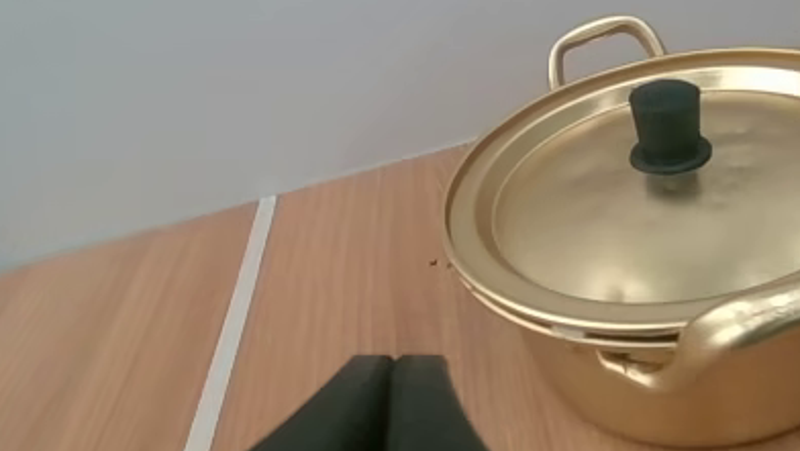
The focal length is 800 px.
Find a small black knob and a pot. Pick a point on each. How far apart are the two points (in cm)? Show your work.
Small black knob: pixel (674, 145), depth ≈ 26.2 cm
Pot: pixel (696, 227), depth ≈ 24.0 cm
Offset in the image plane ≈ 2.6 cm
Depth offset = 26.2 - 24.0 = 2.2 cm
Distance = sqrt(offset in the image plane^2 + depth offset^2) = sqrt(2.6^2 + 2.2^2) = 3.4 cm
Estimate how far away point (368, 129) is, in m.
0.48
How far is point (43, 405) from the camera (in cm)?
38.0
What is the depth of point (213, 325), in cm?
40.0
